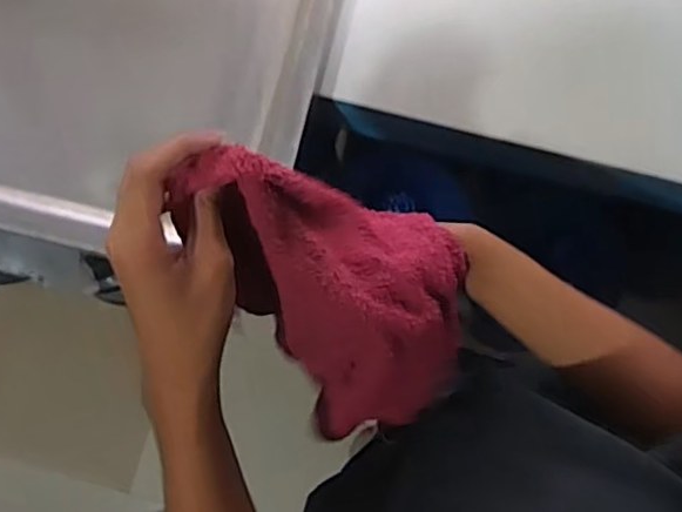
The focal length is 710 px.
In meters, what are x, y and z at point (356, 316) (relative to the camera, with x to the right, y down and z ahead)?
(0.010, 0.038, 0.444)

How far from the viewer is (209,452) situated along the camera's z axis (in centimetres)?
41.2

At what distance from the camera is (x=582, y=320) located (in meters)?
0.499

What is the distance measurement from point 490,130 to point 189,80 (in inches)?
11.84

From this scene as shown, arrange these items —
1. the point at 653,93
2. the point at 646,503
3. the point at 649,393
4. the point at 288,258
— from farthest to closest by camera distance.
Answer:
the point at 653,93
the point at 649,393
the point at 288,258
the point at 646,503

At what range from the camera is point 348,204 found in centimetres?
49.8

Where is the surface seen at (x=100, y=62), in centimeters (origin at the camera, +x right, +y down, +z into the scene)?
(-24.1, -19.4, 72.0)

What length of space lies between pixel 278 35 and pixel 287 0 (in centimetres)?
3.7

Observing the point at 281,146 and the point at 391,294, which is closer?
the point at 391,294

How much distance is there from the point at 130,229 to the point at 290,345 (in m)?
0.159

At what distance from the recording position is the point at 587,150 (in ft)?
2.826

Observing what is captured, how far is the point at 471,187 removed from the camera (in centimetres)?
112.6

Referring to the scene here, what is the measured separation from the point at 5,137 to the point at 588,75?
25.28 inches

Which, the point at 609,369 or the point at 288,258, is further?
the point at 609,369

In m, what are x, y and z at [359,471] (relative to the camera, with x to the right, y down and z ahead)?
(0.015, 0.169, 0.555)

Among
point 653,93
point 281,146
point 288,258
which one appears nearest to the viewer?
point 288,258

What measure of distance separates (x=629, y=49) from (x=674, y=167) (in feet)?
0.486

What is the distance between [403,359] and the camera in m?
0.491

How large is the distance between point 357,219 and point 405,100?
25.2cm

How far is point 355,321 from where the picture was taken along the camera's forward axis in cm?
44.8

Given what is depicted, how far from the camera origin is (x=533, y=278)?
1.669ft

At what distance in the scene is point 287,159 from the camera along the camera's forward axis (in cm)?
65.5

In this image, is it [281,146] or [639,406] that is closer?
[639,406]
